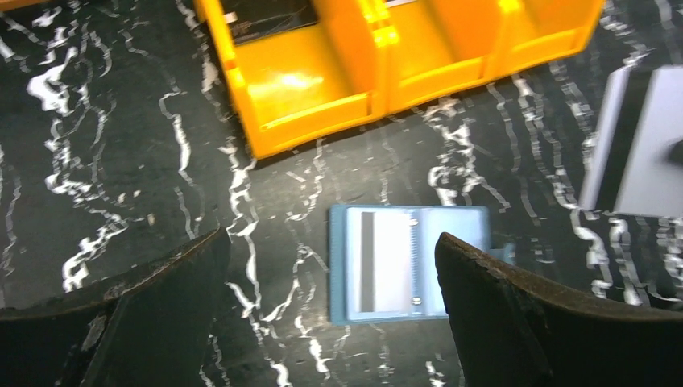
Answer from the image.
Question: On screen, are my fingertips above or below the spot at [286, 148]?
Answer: below

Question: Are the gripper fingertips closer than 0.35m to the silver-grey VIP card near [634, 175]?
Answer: yes

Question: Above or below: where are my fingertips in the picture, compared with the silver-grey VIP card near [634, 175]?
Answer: below

